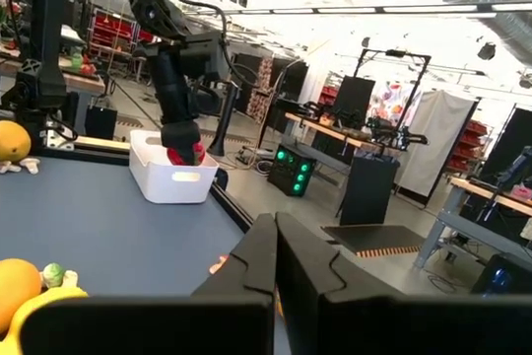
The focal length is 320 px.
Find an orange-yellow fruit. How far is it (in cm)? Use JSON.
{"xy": [6, 137], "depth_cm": 53.7}
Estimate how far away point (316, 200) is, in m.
3.857
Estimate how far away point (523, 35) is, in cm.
415.3
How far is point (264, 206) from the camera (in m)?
3.228
